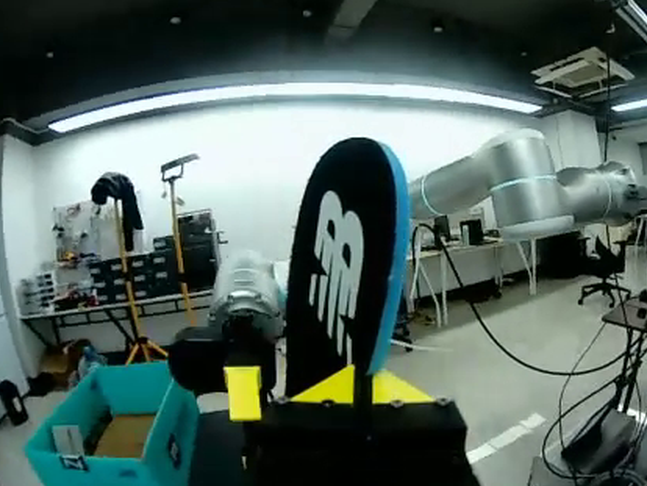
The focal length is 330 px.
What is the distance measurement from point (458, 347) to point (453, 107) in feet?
10.068

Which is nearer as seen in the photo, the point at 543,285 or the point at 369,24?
the point at 369,24

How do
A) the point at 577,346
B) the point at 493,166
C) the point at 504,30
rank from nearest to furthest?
the point at 493,166 < the point at 577,346 < the point at 504,30

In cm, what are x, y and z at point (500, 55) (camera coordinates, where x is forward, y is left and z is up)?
(363.8, -243.6, 272.1)

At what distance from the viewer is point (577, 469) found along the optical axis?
2.018ft

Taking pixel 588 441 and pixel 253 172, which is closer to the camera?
pixel 588 441

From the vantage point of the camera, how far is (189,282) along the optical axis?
9.339 feet

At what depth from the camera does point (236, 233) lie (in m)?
3.325

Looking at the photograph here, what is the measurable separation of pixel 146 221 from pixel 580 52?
5140mm

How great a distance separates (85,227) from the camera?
306.6cm

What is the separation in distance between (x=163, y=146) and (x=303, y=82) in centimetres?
162.6

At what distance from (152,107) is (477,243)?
3.766 metres

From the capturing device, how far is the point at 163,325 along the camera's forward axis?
324.0cm

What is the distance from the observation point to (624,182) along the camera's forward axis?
49.1 centimetres

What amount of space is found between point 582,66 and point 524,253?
8.569 ft

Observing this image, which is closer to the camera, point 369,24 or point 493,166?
point 493,166

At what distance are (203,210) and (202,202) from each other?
232 mm

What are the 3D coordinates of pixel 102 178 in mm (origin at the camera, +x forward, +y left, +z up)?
(2299, 1892, 543)

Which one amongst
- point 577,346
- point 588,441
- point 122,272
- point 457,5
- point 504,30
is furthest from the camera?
point 504,30

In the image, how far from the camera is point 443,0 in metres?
2.809

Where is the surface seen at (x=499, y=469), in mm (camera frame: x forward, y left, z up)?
(1089, -778, -1053)

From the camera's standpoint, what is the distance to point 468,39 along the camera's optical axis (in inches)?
138.44

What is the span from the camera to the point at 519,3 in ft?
8.421
